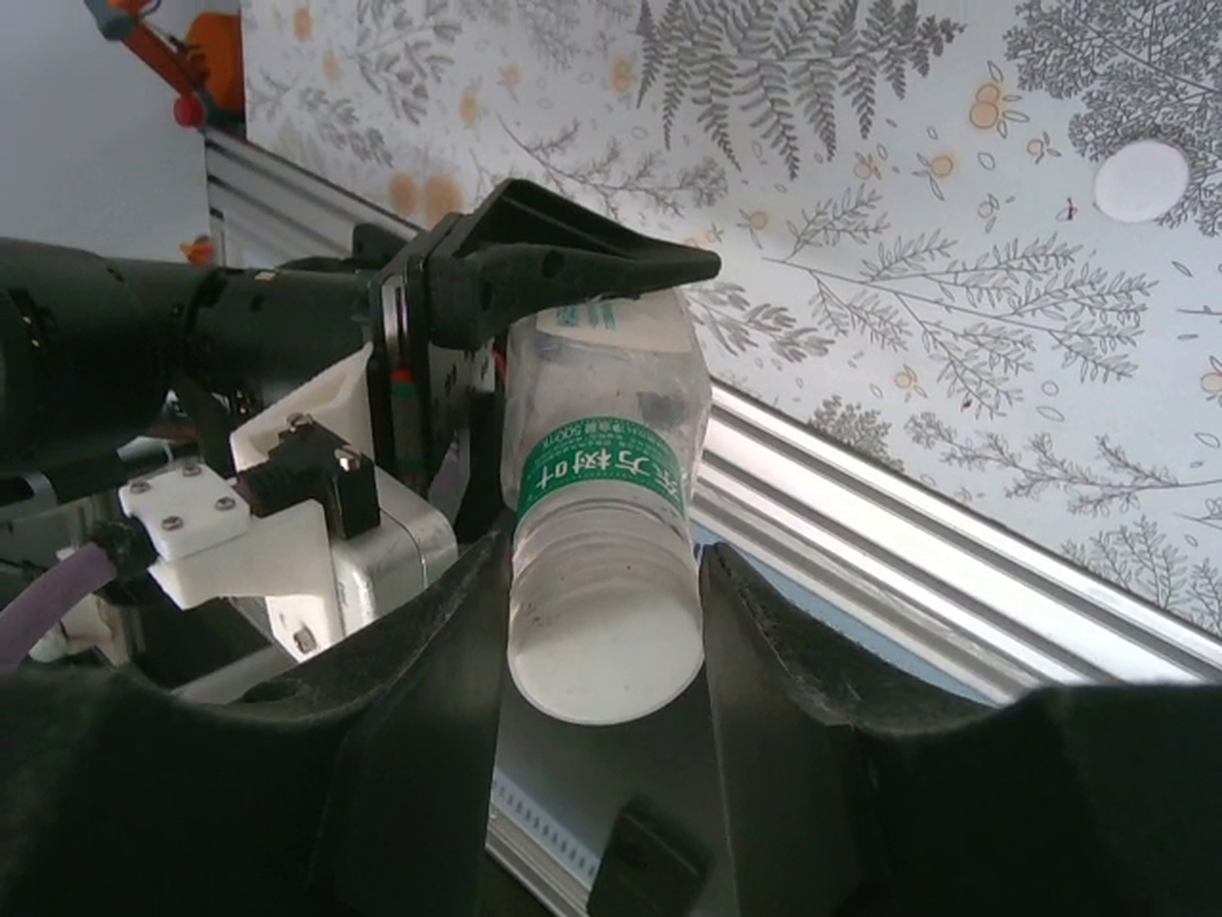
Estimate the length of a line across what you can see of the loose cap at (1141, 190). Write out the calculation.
Real size: about 2.9 cm
Edges: (1141, 140), (1141, 220)
Size in pixels = 220 - 140 = 80 px
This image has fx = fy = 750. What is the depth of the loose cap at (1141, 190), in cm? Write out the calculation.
Distance from the camera = focal length * real size / size in pixels = 750 * 2.9 / 80 = 27.2 cm
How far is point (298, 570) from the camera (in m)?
0.14
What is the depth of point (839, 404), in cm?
38.4
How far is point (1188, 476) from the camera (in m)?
0.30
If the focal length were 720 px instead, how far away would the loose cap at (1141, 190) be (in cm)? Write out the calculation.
Distance from the camera = focal length * real size / size in pixels = 720 * 2.9 / 80 = 26.1 cm
